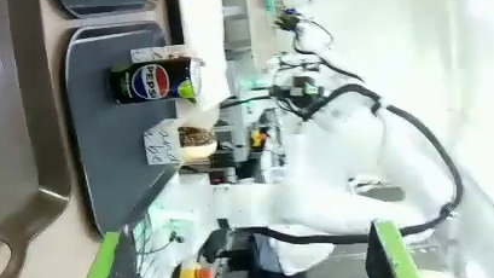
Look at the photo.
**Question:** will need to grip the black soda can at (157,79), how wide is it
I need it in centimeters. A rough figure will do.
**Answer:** 5 centimeters.

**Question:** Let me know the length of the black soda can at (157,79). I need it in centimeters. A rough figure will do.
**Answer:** 12 centimeters.

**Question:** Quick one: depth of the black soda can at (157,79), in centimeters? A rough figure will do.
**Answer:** 53 centimeters.

